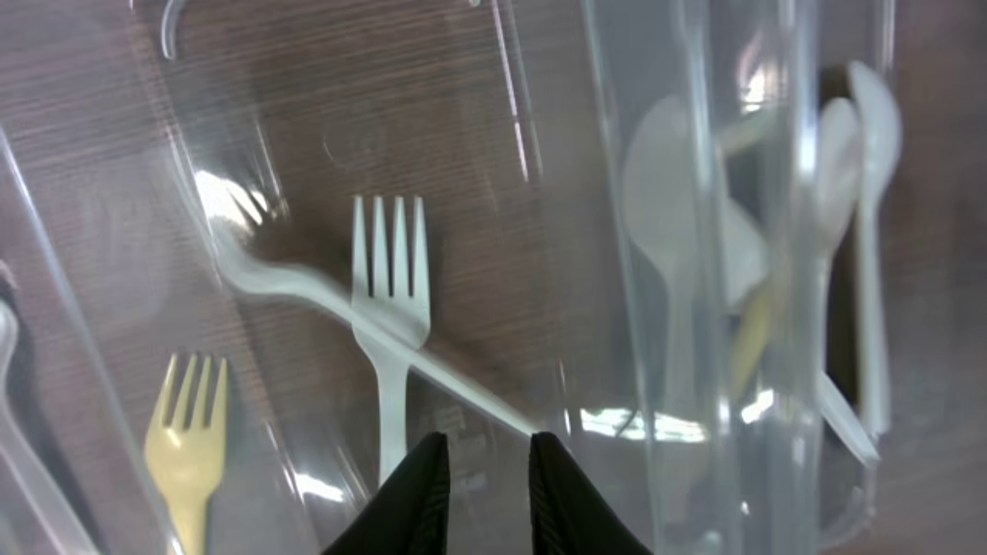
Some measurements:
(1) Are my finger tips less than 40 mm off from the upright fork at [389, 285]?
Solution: No.
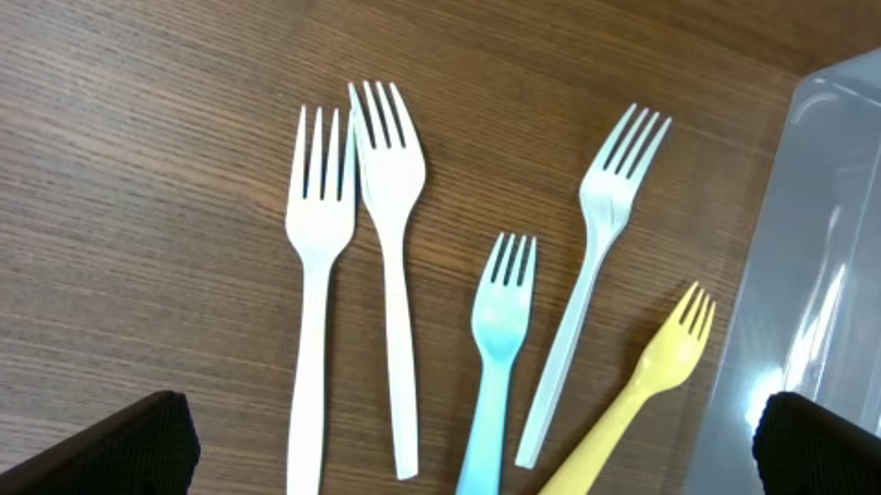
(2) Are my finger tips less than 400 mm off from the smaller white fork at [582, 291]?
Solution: Yes.
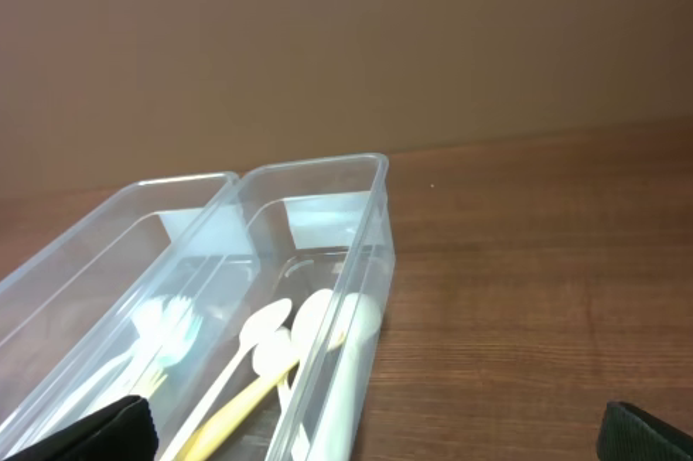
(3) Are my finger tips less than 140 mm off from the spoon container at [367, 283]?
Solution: No.
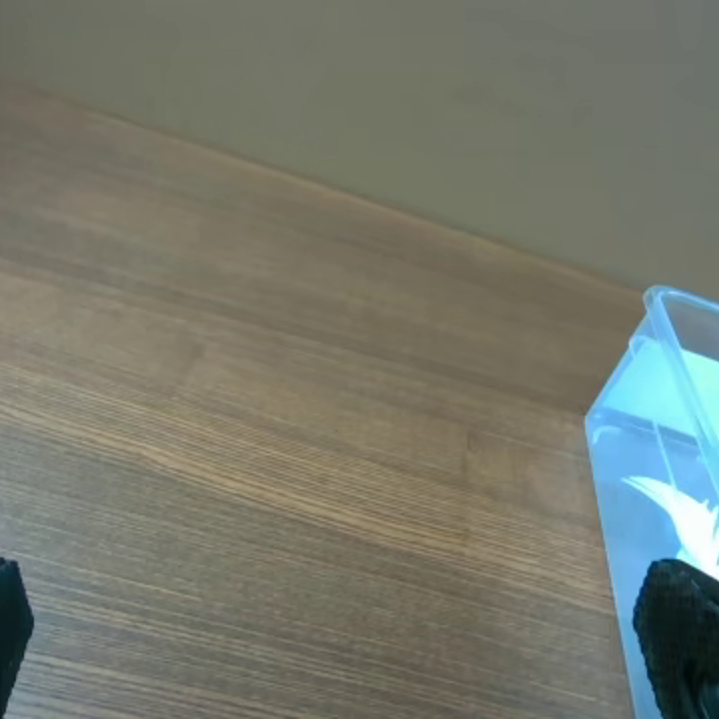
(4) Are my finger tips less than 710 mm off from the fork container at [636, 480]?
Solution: Yes.
